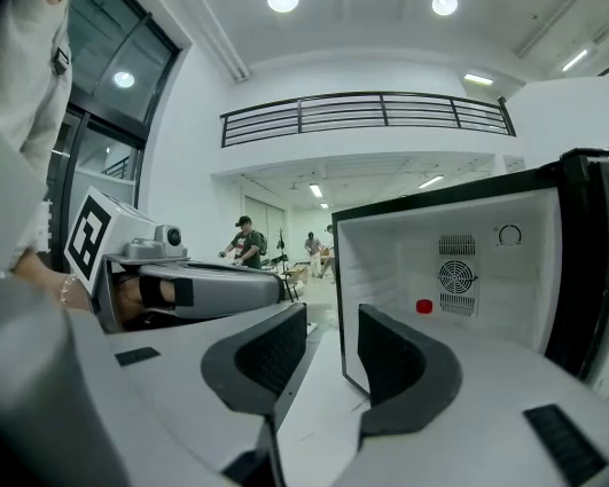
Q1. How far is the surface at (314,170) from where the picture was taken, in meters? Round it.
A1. ~3.6 m

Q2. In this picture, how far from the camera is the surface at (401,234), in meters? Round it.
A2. ~0.4 m

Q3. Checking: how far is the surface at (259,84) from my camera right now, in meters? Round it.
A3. ~2.8 m

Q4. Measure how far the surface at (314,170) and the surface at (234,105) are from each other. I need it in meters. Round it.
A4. ~2.2 m

